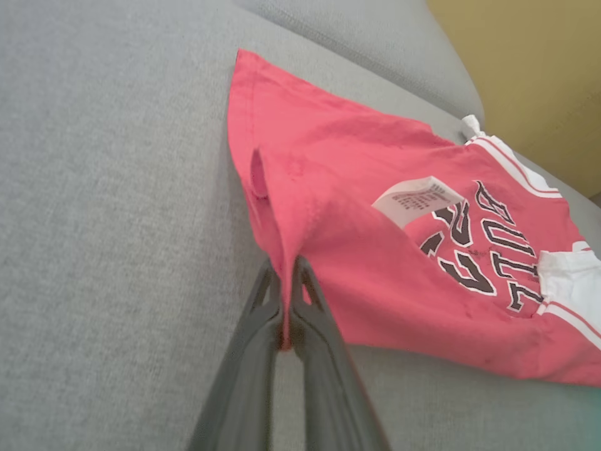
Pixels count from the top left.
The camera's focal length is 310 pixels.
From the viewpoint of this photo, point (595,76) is 56 centimeters away.
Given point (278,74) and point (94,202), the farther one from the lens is point (278,74).
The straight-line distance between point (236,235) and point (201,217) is 2 centimeters.
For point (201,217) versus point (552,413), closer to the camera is point (201,217).
